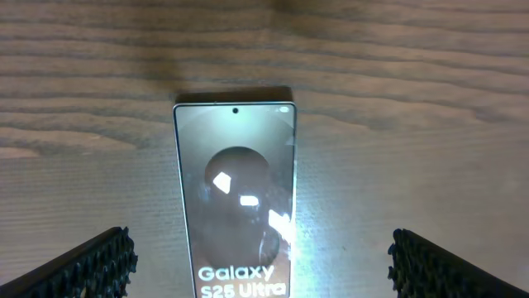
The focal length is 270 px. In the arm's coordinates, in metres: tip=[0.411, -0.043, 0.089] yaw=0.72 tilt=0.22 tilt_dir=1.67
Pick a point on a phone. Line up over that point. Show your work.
Phone: at (235, 136)
Going straight down, the gripper lands at: (248, 163)
Gap right in the image ≈ -0.008 m
Gap up in the image ≈ 0.019 m
Image right, in the arm's axes = (cos(yaw), sin(yaw)) = (cos(0.72), sin(0.72)) = (0.752, 0.659)
Image up, in the arm's axes = (-sin(yaw), cos(yaw)) = (-0.659, 0.752)
Move = gap right × image right + gap up × image up = -0.008 × (0.752, 0.659) + 0.019 × (-0.659, 0.752) = (-0.019, 0.009) m
Goal = tip + move = (0.411, -0.043) + (-0.019, 0.009) = (0.392, -0.034) m
Length of the move = √((-0.019)² + 0.009²) = 0.021 m
Lined up before moving (within 0.02 m)? 0.021 ≥ 0.02, so no
